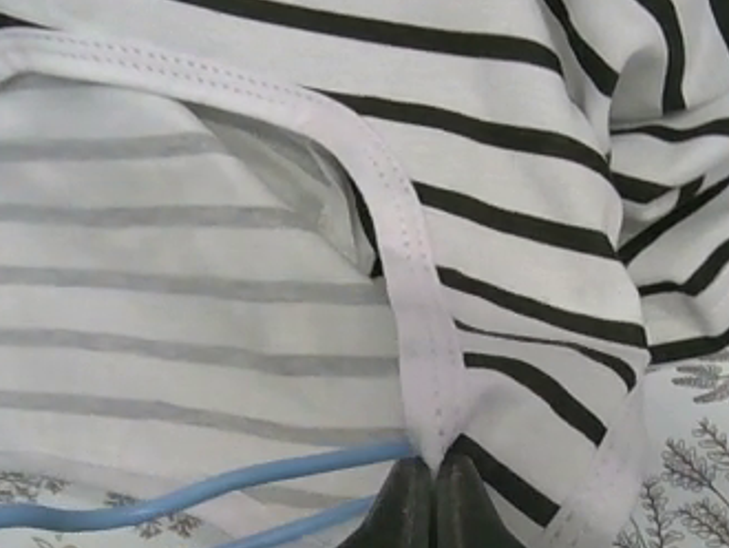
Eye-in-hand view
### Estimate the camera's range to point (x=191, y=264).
Roughly 232 mm.

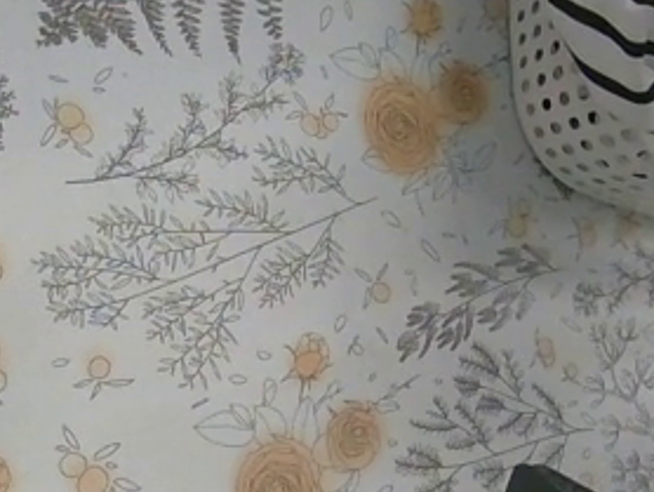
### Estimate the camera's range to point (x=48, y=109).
Roughly 340 mm.

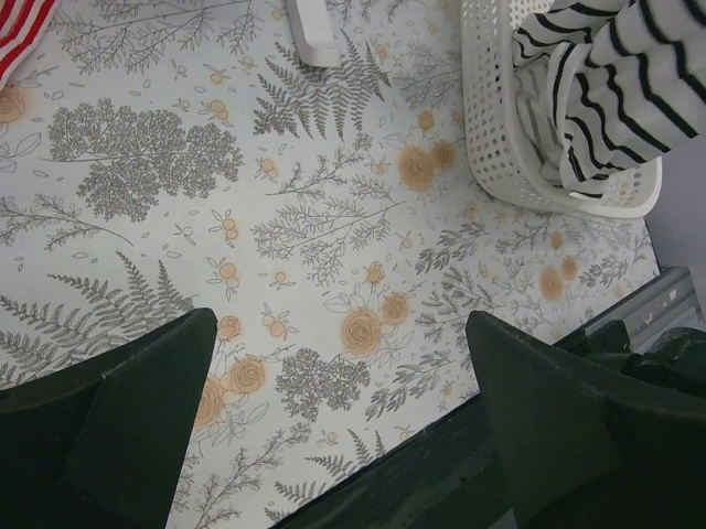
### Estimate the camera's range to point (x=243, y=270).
Roughly 341 mm.

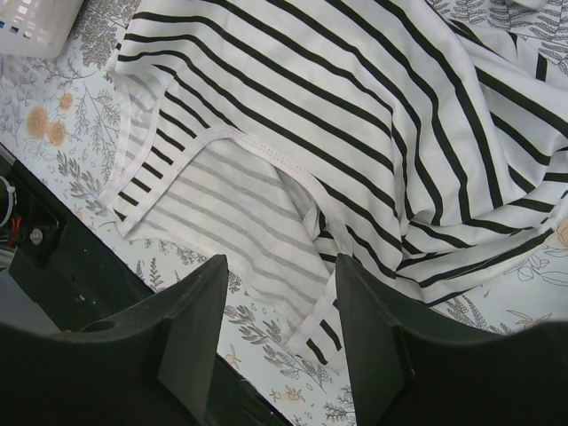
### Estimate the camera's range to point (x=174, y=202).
Roughly 334 mm.

